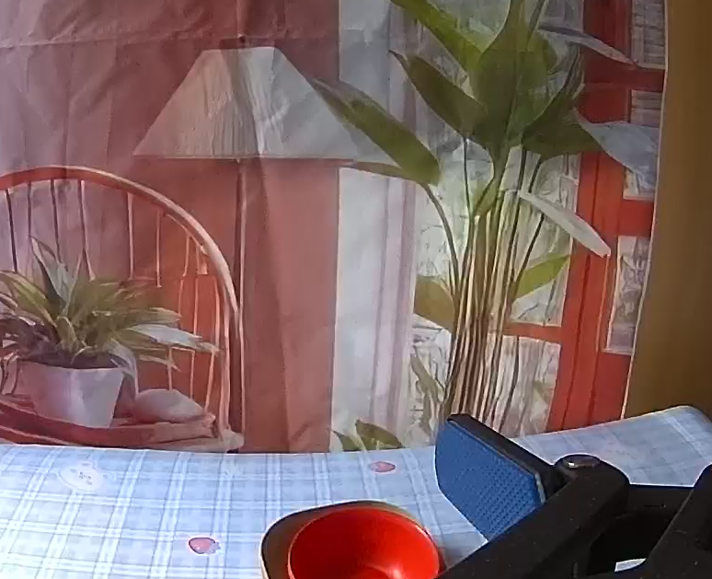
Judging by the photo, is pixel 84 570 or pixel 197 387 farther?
pixel 197 387

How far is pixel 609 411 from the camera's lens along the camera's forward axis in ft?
2.70

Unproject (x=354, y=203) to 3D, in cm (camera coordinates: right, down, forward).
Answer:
(-0.1, -8.9, 72.7)

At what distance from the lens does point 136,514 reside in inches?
24.31

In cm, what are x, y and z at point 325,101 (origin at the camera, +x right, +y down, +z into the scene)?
(-2.8, -18.7, 68.2)

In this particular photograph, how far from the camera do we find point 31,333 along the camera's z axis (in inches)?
29.81

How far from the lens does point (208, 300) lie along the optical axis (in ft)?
2.48

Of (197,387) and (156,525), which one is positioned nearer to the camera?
(156,525)

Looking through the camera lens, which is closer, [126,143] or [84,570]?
[84,570]

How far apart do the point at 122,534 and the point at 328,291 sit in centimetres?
33.8

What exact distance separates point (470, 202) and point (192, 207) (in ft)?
0.97

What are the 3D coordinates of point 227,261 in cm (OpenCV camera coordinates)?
(-13.8, -3.0, 74.1)

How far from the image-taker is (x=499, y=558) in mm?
78

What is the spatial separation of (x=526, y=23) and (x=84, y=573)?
26.24 inches

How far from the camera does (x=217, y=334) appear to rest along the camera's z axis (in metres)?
0.78

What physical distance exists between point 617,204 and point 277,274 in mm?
390

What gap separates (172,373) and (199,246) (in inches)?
6.38

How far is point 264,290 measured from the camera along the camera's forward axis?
0.76 m

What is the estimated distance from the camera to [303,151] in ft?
2.30

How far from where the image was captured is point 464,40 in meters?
0.67

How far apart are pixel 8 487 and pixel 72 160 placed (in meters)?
0.35
